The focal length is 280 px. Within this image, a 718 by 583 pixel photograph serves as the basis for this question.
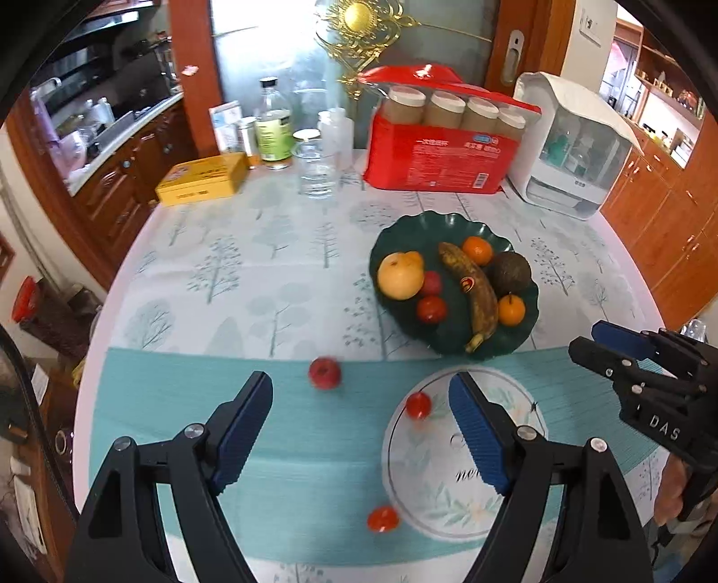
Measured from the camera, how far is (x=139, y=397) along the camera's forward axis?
10.00 inches

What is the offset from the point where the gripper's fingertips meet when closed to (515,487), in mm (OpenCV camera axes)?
(41, 13, -80)

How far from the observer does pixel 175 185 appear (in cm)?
41.8

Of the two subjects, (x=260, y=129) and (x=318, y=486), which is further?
(x=260, y=129)

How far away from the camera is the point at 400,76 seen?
29.8 centimetres

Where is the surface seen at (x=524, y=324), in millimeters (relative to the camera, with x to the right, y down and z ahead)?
(215, 27, 307)

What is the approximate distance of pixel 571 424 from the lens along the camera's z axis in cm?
25.3

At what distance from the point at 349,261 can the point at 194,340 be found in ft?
0.764

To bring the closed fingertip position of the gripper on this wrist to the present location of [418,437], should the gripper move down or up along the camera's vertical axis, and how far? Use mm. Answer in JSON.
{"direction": "down", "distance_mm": 103}

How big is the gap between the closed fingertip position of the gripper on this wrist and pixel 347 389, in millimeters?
162

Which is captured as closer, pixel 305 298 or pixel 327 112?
pixel 305 298

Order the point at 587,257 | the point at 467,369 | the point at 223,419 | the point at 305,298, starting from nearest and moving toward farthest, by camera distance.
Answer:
the point at 223,419
the point at 467,369
the point at 305,298
the point at 587,257

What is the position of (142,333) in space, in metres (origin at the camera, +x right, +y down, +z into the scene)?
(-0.303, 0.041, 0.301)

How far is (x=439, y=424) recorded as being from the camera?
26.3 centimetres

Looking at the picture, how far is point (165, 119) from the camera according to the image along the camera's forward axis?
113.5 centimetres

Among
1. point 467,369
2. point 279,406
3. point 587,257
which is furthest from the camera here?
point 587,257

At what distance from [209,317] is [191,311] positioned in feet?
0.108

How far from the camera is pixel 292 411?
0.267 meters

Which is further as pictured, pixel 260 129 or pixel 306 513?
pixel 260 129

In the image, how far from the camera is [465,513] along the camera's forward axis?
0.683ft

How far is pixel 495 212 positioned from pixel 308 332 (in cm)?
40.8

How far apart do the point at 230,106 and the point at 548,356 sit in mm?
748

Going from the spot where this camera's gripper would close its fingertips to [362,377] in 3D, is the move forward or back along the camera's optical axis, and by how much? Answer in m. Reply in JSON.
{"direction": "forward", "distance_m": 0.160}

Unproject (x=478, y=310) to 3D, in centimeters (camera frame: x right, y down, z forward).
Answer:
(14.2, 0.7, 30.4)

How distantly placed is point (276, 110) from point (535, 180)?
0.535 meters

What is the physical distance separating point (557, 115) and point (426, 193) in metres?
0.318

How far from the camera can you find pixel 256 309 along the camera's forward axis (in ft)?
1.082
